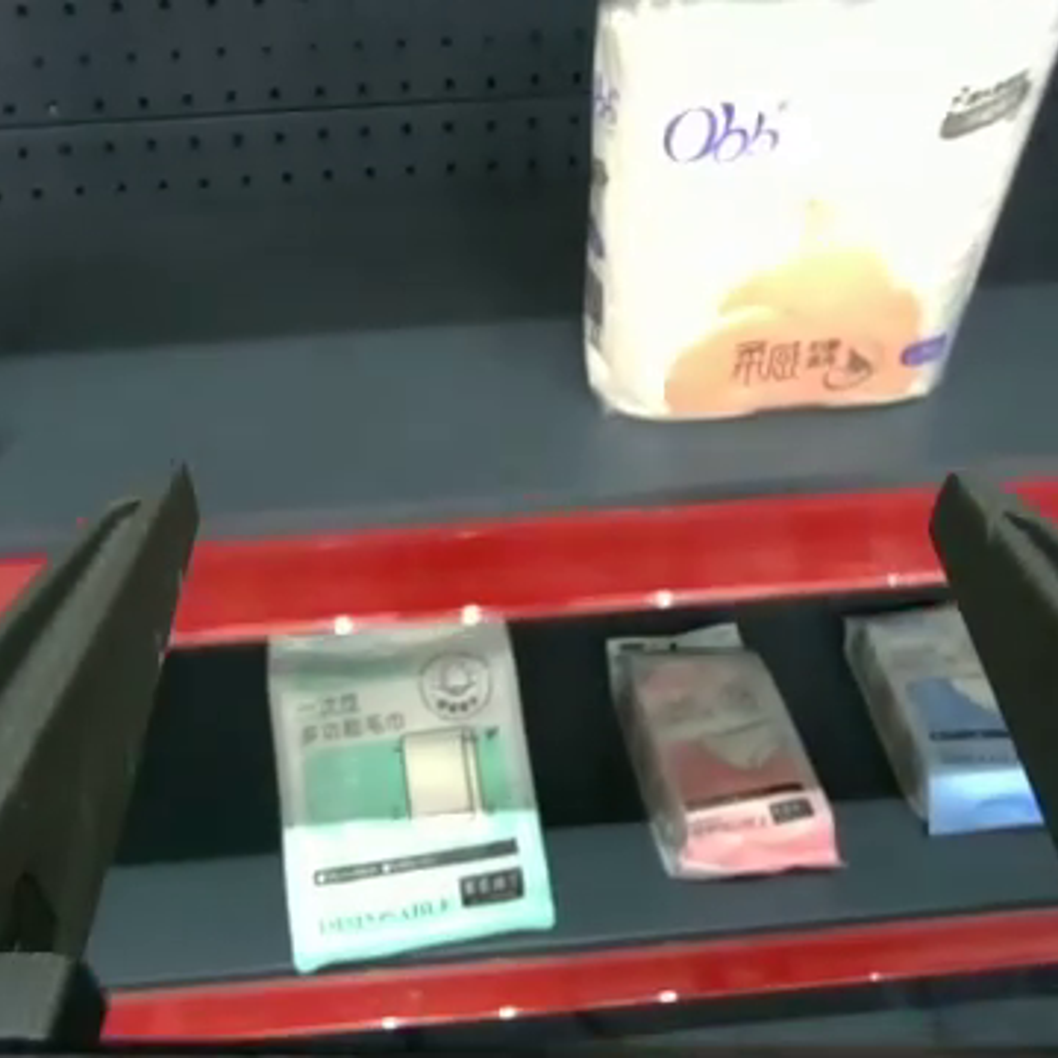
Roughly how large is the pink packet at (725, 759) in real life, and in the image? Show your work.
True span ≈ 17.7 cm
Edges: (698, 651), (753, 870)
Span in the image = √((753 - 698)² + (870 - 651)²) = 226 px
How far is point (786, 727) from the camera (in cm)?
73.1
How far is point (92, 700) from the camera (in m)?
0.095
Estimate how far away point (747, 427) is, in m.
0.409
